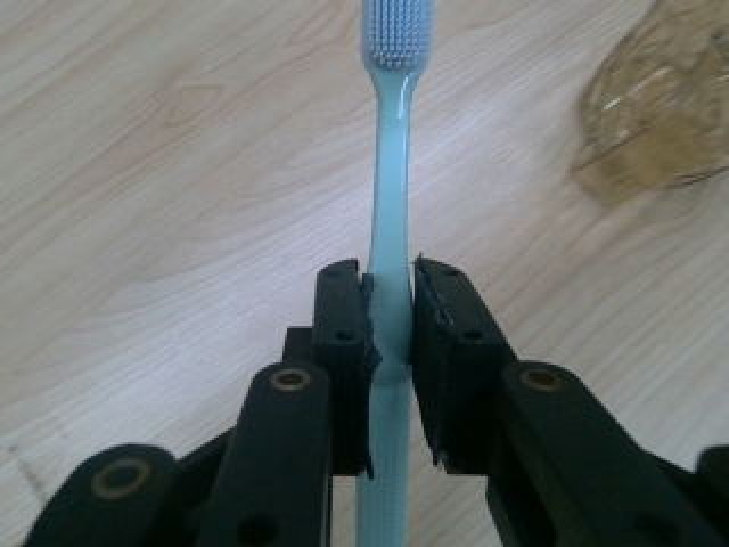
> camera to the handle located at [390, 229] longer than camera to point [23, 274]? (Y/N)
N
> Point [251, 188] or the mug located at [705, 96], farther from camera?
point [251, 188]
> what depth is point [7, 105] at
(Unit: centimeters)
22.4
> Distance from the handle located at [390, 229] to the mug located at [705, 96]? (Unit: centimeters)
13.6
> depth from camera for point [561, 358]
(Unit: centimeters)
22.3
